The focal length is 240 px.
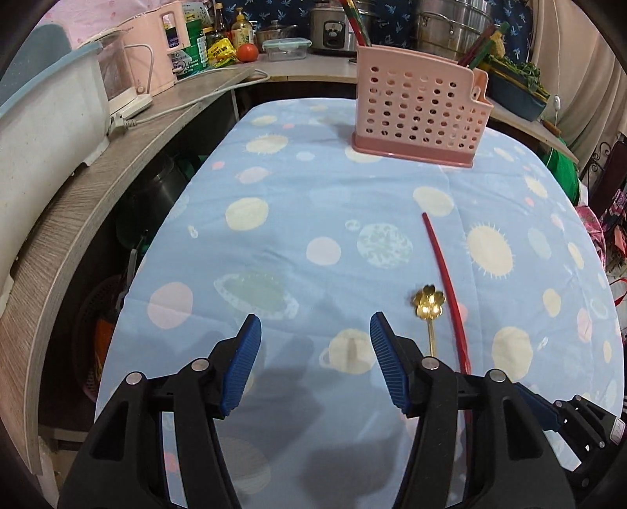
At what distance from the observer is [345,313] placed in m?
0.175

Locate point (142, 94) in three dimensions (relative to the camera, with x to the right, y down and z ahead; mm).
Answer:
(-405, -378, 363)

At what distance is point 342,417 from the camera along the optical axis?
0.132m

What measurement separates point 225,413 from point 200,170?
0.313 metres

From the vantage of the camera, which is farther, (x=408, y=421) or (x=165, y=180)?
(x=165, y=180)

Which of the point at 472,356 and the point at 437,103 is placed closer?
the point at 472,356

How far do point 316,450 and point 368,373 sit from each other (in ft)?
0.216

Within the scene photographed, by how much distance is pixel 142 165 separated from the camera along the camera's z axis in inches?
8.56

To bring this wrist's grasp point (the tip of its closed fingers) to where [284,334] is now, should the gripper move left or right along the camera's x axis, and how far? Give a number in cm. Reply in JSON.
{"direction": "left", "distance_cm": 2.1}

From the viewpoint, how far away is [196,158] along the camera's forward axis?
1.667 feet

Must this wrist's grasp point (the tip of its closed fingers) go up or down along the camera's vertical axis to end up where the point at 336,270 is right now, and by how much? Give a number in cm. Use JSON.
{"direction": "up", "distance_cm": 2.1}

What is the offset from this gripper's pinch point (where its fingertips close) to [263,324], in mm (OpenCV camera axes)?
(-37, 18, 40)

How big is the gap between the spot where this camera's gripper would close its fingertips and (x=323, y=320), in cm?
4.5

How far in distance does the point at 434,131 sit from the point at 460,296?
0.209 metres

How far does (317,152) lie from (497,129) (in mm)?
604

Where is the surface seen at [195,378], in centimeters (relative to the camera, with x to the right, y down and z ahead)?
(-4.0, 4.2, 6.6)

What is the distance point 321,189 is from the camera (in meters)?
0.253

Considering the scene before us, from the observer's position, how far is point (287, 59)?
0.560 metres

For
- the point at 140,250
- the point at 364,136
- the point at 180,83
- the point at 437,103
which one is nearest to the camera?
the point at 437,103

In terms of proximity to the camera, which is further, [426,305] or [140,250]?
[140,250]

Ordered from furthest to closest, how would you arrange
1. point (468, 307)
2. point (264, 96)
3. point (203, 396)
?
point (264, 96), point (468, 307), point (203, 396)

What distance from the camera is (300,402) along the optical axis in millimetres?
139

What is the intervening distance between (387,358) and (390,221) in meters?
0.161

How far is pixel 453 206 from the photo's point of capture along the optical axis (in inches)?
9.29

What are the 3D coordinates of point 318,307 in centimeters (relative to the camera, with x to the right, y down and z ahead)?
(0.3, 4.0, 17.8)

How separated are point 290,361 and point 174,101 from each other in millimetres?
456

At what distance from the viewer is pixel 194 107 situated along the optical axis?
285 millimetres
